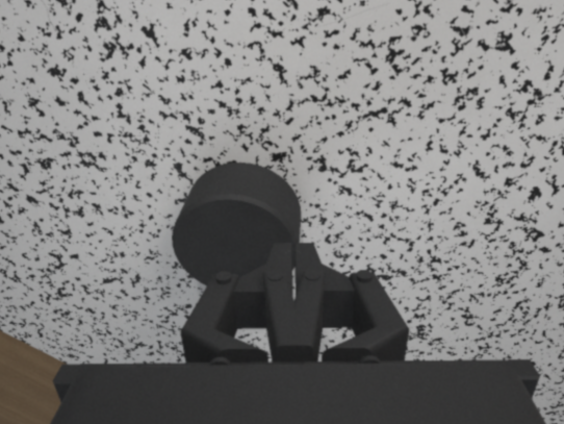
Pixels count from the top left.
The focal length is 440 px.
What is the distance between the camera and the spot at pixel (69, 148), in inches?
about 7.2 inches
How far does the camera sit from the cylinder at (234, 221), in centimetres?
about 16.3 centimetres
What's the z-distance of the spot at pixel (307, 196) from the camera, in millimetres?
about 186 millimetres
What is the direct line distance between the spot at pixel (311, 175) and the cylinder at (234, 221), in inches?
about 1.5 inches
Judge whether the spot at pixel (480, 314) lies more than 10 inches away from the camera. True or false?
false
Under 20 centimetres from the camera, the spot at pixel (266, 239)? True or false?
true
